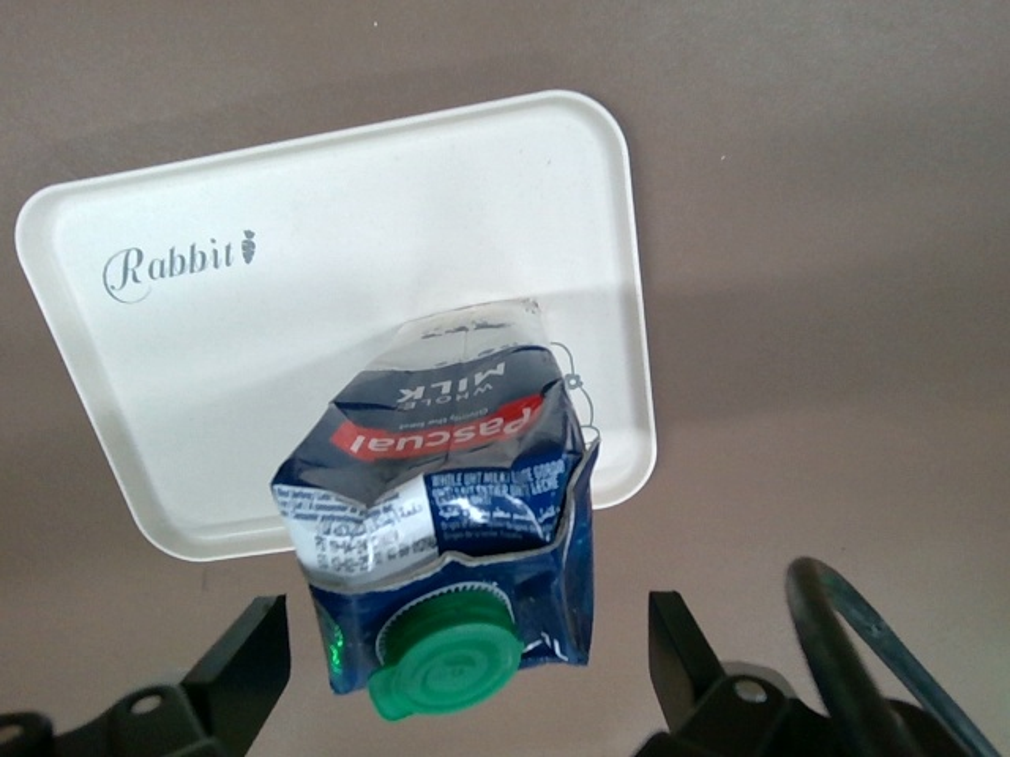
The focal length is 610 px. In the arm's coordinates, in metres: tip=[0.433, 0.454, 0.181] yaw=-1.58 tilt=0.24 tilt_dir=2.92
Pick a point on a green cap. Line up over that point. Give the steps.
Green cap: at (445, 664)
Where the gripper would land: (468, 603)
Gap right in the image ~ -0.001 m
Gap up in the image ~ 0.011 m, after correcting for the viewing angle (in raw pixels, the point is below the landing spot)
Image right, in the arm's axes = (cos(yaw), sin(yaw)) = (cos(-1.58), sin(-1.58)) = (-0.009, -1.000)
Image up, in the arm's axes = (-sin(yaw), cos(yaw)) = (1.000, -0.009)
Move = gap right * image right + gap up * image up = -0.001 * (-0.009, -1.000) + 0.011 * (1.000, -0.009) = (0.011, 0.001) m
New position = tip + move = (0.433, 0.454) + (0.011, 0.001) = (0.444, 0.455) m
Length of the move = sqrt(0.011**2 + 0.001**2) = 0.011 m
Lined up already (within 0.02 m)? 0.011 < 0.02, so yes
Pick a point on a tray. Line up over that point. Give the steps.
Tray: at (237, 314)
Where the gripper would land: (468, 603)
Gap right in the image ~ -0.137 m
Gap up in the image ~ 0.038 m
Image right, in the arm's axes = (cos(yaw), sin(yaw)) = (cos(-1.58), sin(-1.58)) = (-0.009, -1.000)
Image up, in the arm's axes = (-sin(yaw), cos(yaw)) = (1.000, -0.009)
Move = gap right * image right + gap up * image up = -0.137 * (-0.009, -1.000) + 0.038 * (1.000, -0.009) = (0.039, 0.137) m
New position = tip + move = (0.433, 0.454) + (0.039, 0.137) = (0.472, 0.591) m
Length of the move = sqrt(0.039**2 + 0.137**2) = 0.142 m
Lined up already (within 0.02 m)? 0.142 >= 0.02, so no
